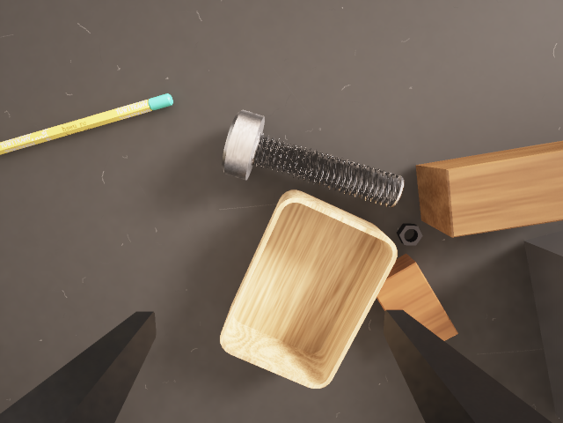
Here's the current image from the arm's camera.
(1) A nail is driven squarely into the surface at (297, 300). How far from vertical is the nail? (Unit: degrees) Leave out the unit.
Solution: 0
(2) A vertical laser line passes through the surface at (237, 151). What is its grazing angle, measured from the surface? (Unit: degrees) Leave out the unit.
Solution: 80
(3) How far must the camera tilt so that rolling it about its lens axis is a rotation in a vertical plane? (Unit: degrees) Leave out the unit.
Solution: 80
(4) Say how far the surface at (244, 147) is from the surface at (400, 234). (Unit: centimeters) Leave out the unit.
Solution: 11.3
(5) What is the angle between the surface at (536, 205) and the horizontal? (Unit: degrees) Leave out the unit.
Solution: 0
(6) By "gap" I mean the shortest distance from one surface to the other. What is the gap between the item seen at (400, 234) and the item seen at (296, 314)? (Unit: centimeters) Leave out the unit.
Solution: 1.0
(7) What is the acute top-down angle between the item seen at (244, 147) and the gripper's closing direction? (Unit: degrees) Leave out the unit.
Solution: 16
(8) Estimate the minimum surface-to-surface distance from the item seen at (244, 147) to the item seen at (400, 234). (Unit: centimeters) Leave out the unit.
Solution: 2.1
